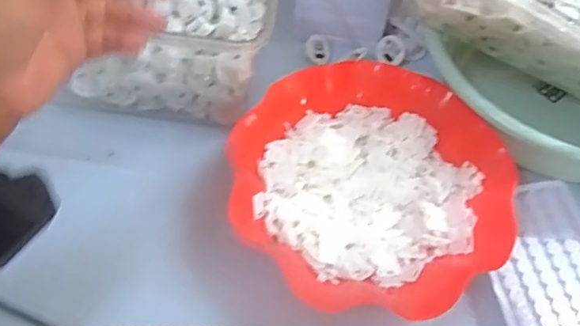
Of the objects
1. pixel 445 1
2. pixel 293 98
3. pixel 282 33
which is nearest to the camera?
pixel 445 1

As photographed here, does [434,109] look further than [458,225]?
Yes

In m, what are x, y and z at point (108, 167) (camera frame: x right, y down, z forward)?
(-0.170, 0.004, 0.448)

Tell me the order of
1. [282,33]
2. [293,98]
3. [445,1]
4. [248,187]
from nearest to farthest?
[445,1], [248,187], [293,98], [282,33]

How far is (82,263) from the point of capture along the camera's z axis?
408mm

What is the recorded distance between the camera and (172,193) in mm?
469

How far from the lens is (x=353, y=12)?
0.515m

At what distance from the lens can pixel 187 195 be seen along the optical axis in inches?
18.65

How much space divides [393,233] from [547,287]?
0.416ft

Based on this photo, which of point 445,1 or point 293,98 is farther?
point 293,98

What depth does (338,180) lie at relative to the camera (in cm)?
43.1

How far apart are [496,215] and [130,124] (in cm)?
34.2

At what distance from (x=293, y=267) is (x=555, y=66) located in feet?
0.881

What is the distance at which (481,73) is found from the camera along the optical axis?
0.533m

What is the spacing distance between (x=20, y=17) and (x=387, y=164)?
0.999ft

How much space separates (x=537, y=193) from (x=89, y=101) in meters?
0.421

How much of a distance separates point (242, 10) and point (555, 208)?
32.9cm

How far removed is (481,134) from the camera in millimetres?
428

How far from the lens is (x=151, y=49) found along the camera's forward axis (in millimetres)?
410

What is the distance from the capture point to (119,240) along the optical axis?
0.429 metres

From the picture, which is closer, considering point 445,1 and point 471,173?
point 445,1

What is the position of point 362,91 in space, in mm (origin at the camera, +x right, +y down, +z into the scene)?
(67, -66, 454)

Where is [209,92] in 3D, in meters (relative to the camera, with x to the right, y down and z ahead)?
(-0.073, -0.064, 0.440)
